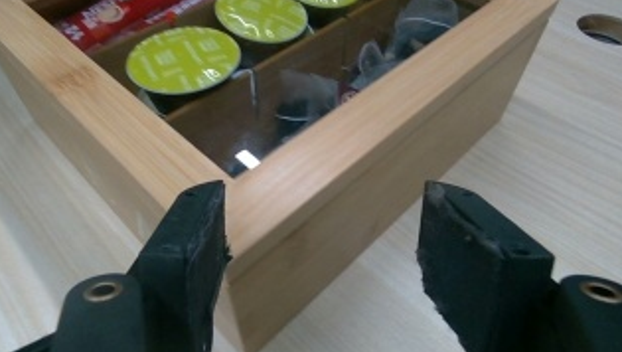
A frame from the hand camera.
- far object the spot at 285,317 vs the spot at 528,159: The spot at 528,159
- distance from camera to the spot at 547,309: 7.0 centimeters
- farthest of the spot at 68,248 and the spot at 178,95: The spot at 68,248
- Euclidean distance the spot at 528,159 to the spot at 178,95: 21.7 centimeters
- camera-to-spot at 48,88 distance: 17.5 centimeters
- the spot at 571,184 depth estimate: 26.6 centimeters
